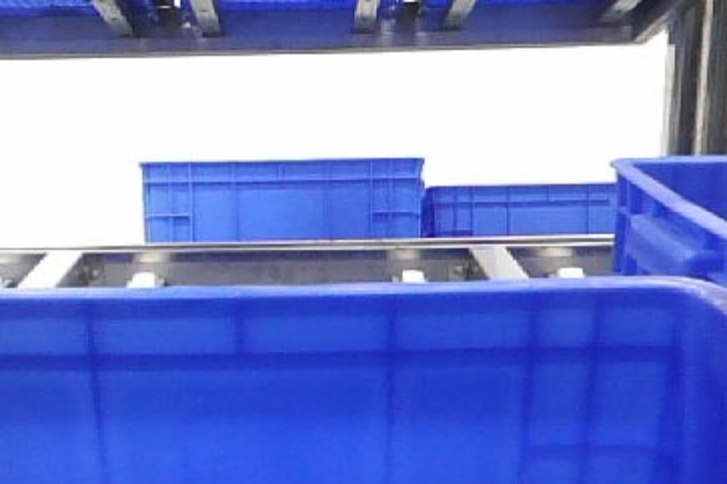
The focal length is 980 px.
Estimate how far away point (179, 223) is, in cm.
153.0
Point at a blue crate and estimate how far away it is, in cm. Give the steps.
Pixel: (221, 199)
Endpoints: (145, 203), (422, 198)
Size in pixels = √((422 − 145)² + (203 − 198)²) = 277 px
Real size ≈ 42.5 cm
Distance from the camera = focal length × real size ÷ size in pixels = 980 × 42.5 ÷ 277 = 150.4 cm
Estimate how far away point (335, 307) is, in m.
0.45
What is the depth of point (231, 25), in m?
2.08
